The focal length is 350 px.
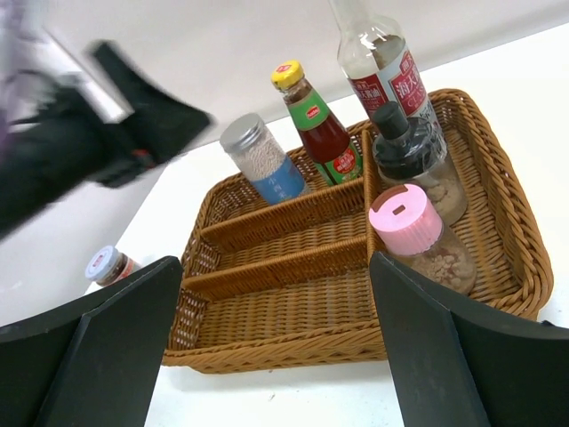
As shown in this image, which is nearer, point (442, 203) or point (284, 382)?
point (442, 203)

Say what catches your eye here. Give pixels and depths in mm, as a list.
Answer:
- black-capped shaker [407, 142]: 297 mm
- tray [267, 345]: 318 mm
- pink-capped shaker [413, 233]: 253 mm

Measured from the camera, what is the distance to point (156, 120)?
285mm

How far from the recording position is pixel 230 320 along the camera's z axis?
0.437 meters

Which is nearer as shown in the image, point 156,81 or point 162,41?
point 162,41

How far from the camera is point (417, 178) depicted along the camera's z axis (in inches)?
12.09

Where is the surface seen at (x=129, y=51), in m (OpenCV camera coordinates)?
(-0.340, -0.359, 0.751)

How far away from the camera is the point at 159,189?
0.848 m

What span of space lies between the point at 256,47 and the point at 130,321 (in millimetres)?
652

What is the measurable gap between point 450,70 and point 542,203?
11.52 inches

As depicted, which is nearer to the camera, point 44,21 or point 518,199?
point 518,199

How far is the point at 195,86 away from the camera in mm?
776

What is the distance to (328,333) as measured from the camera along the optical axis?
0.296m

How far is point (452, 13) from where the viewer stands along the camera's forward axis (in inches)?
20.53

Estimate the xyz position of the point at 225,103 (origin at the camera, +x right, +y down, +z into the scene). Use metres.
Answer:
(-0.137, -0.256, 0.790)

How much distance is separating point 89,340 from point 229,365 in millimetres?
323

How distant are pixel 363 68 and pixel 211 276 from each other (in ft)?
0.943

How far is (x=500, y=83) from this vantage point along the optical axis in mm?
456
